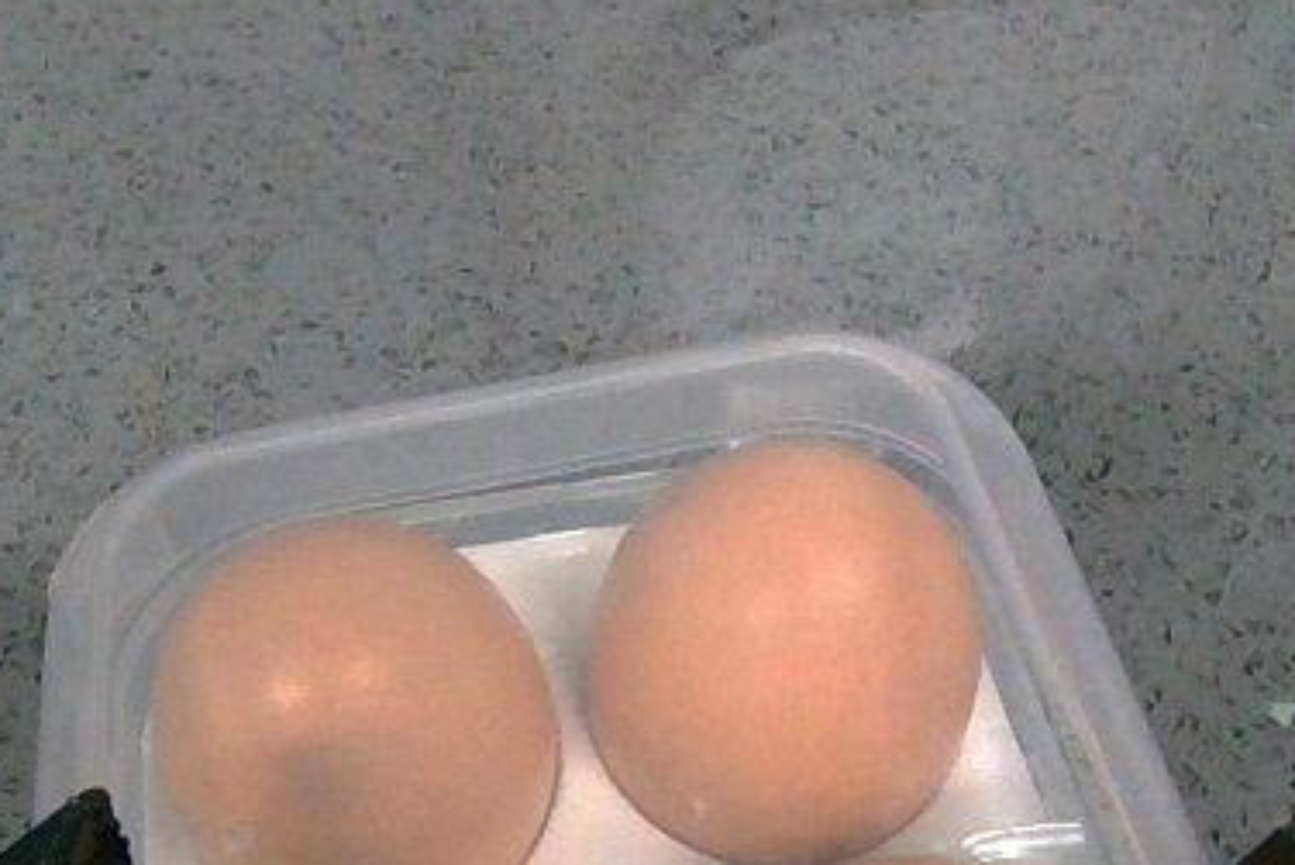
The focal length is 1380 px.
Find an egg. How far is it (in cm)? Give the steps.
Pixel: (786, 622)
Opposite edges: (754, 864), (814, 441)
Size in the image = √((814 - 754)² + (864 - 441)²) = 427 px
Physical size ≈ 4.2 cm
Distance from the camera = focal length · physical size / size in the image = 1380 · 4.2 / 427 = 13.6 cm
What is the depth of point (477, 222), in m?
0.25
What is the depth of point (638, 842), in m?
0.14
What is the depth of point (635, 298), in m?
0.23
